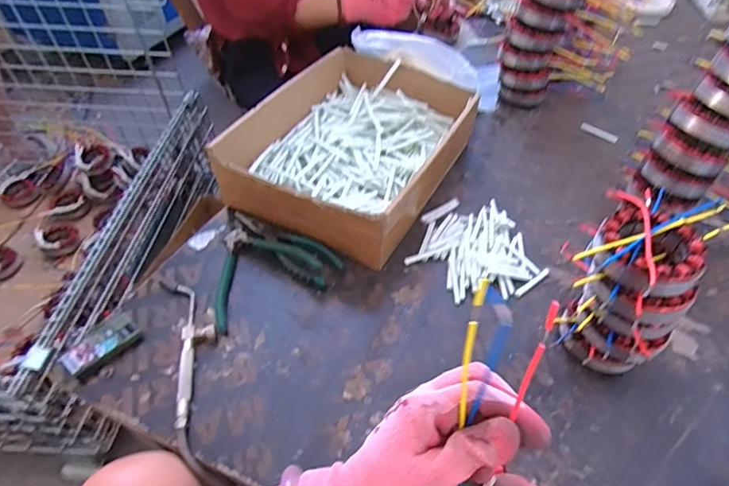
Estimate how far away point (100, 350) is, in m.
0.449
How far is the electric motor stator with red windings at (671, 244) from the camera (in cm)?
39.6
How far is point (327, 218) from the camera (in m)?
0.588
